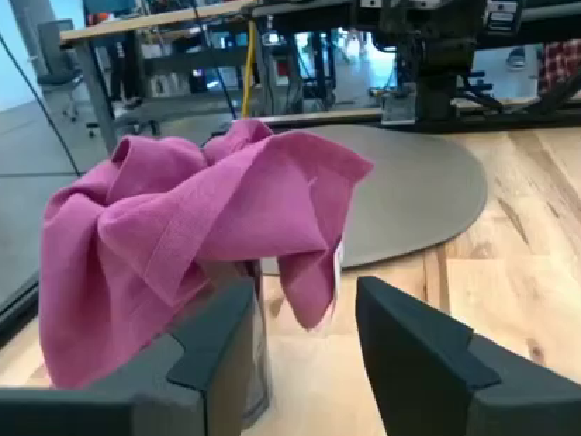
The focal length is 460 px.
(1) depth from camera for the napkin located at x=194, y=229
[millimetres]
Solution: 177 millimetres
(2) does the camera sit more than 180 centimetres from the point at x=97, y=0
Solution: Yep
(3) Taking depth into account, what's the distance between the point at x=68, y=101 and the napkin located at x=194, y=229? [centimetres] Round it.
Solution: 496 centimetres
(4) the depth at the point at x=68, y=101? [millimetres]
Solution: 4465 millimetres
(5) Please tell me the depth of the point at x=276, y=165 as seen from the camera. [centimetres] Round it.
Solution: 21 centimetres
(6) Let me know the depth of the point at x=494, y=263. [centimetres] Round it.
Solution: 37 centimetres
